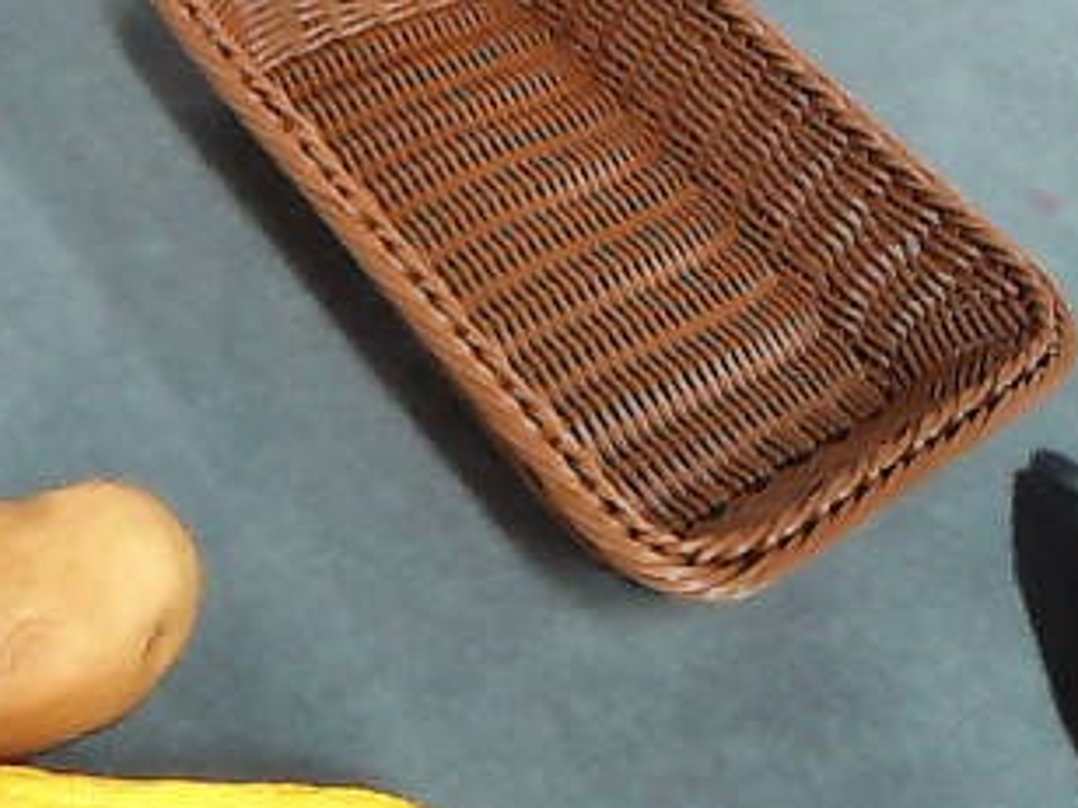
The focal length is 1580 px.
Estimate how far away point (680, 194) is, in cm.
58.0
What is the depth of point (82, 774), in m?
0.40
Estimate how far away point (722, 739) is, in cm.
44.7
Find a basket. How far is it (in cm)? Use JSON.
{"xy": [687, 278], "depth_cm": 55.1}
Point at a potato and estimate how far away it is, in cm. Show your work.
Location: (75, 582)
Edge pixels: (30, 754), (92, 485)
Apparent size = √((92 − 30)² + (754 − 485)²) = 276 px
Physical size ≈ 6.3 cm
Depth = focal length × physical size ÷ apparent size = 1580 × 6.3 ÷ 276 = 36.1 cm
